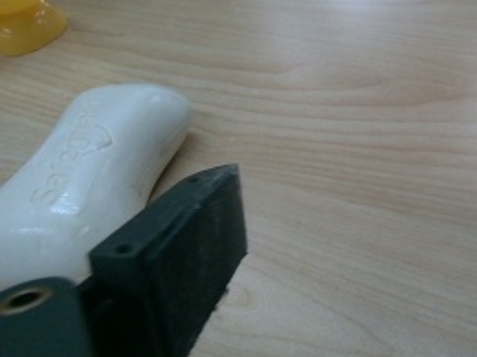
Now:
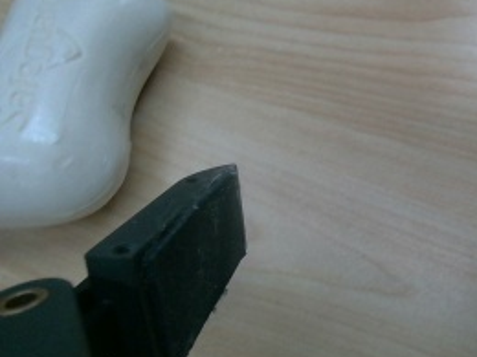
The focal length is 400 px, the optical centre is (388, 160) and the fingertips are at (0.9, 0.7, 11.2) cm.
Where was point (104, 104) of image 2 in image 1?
[124, 183]
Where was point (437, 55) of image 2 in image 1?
[426, 133]
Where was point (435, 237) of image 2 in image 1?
[421, 298]
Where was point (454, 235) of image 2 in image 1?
[439, 296]
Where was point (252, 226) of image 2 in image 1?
[245, 292]
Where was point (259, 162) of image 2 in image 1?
[258, 233]
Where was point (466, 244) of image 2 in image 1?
[451, 304]
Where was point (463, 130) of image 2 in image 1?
[450, 198]
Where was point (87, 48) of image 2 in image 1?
[117, 138]
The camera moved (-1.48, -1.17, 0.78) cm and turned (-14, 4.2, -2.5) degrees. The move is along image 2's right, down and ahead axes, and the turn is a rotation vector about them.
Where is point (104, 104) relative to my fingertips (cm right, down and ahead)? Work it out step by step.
Match in image 1: (124, 183)
Lens distortion: small
Corrected for the turn = (124, 183) rotated by (14, -4.2, 2.5) degrees = (75, 70)
Parallax in y = 70 - 104 = -34 px
Pixels from centre = 70 - 160 = -90 px
Depth = (focal length * move down - pixels from centre * move ahead) / parallax = (400 * (-1.17) - (-90) * 0.78) / (-34) = (-468 - (-70.2)) / (-34) = -397.8 / (-34) = 11.7 cm
Right of the camera = (x - centre x) * depth / focal length = (104 - 388) * 11.7 / 400 = -8.3 cm
Down from the camera = (y - centre y) * depth / focal length = (104 - 160) * 11.7 / 400 = -1.6 cm
From the fingertips = (right, down, depth) - fingertips = (-8.3, -1.6, 11.7) - (0.9, 0.7, 11.2) = (-9.2, -2.3, 0.5) cm
Is that point where the fingertips would close? no
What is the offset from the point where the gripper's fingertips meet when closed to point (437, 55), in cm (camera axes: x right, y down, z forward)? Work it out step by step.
Match in image 1: (426, 133)
Lens distortion: small
Corrected for the turn = (426, 133) rotated by (14, -4.2, 2.5) degrees = (401, 33)
Parallax in x = 401 - 437 = -36 px
Pixels from centre = 401 - 388 = 13 px
Depth = (focal length * move right - pixels from centre * move ahead) / parallax = (400 * (-1.48) - 13 * 0.78) / (-36) = (-592 - 10.14) / (-36) = -602.14 / (-36) = 16.7 cm
Right of the camera = (x - centre x) * depth / focal length = (437 - 388) * 16.7 / 400 = 2.0 cm
Down from the camera = (y - centre y) * depth / focal length = (55 - 160) * 16.7 / 400 = -4.4 cm
From the fingertips = (right, down, depth) - fingertips = (2.0, -4.4, 16.7) - (0.9, 0.7, 11.2) = (1.1, -5.1, 5.5) cm
Is that point where the fingertips would close? no
